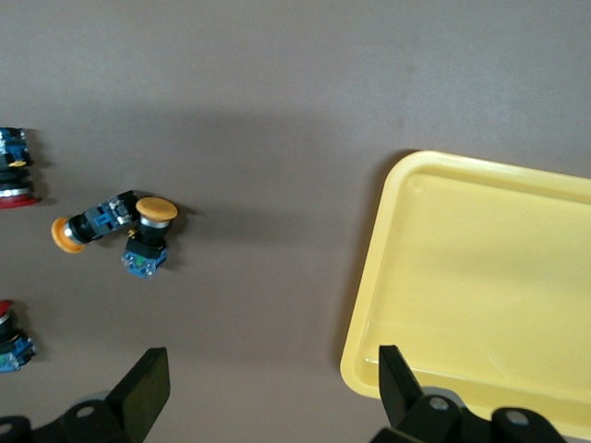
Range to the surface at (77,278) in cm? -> 40.4 cm.
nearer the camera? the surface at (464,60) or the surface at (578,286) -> The surface at (464,60).
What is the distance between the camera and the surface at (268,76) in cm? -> 32.6 cm.
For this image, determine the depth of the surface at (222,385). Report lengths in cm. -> 42.9 cm.
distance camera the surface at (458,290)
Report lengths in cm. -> 37.0 cm.
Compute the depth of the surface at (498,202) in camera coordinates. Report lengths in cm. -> 34.2 cm.
